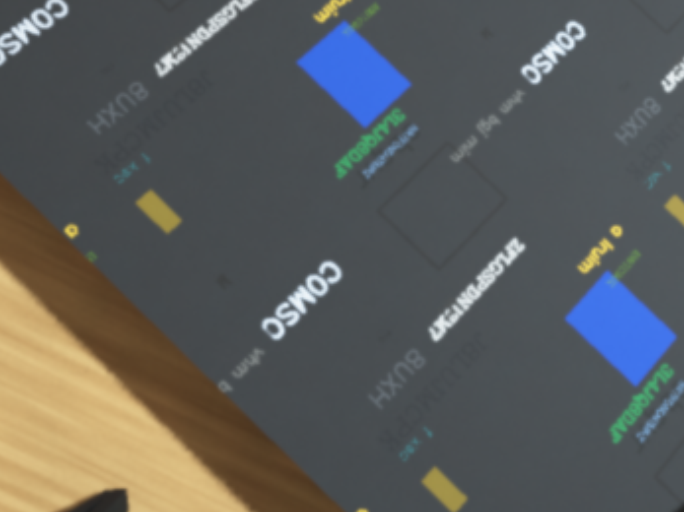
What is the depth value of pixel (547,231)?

0.122 metres

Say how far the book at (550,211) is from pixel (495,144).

0.016 metres

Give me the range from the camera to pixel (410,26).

0.129 metres

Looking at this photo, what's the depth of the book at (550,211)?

0.122 metres

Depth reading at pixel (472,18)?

0.129 metres

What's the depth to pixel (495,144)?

0.125 metres

